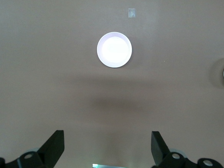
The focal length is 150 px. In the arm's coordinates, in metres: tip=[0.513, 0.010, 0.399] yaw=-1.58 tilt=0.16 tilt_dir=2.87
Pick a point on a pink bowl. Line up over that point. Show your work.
Pink bowl: pixel (114, 49)
Spot straight below the gripper: (119, 68)
Gap right in the picture ≈ -0.019 m
Gap up in the picture ≈ 0.069 m
Picture right, in the arm's axes = (cos(yaw), sin(yaw)) = (cos(-1.58), sin(-1.58)) = (-0.009, -1.000)
Picture up, in the arm's axes = (-sin(yaw), cos(yaw)) = (1.000, -0.009)
Move = gap right × picture right + gap up × picture up = -0.019 × (-0.009, -1.000) + 0.069 × (1.000, -0.009) = (0.069, 0.018) m
Goal = tip + move = (0.513, 0.010) + (0.069, 0.018) = (0.582, 0.028) m
Length of the move = √(0.069² + 0.018²) = 0.071 m
Lined up already (within 0.02 m)? 0.071 ≥ 0.02, so no
